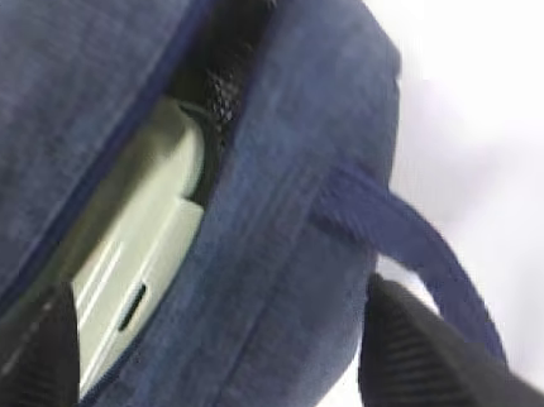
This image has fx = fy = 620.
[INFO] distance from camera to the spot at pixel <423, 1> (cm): 38
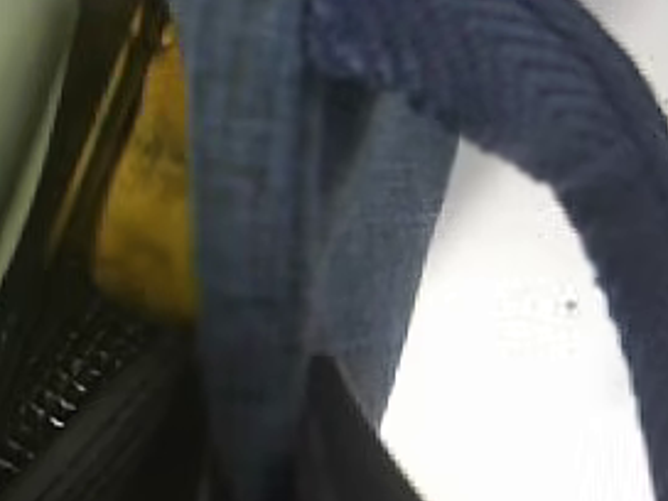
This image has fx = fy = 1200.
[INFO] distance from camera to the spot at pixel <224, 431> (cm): 10
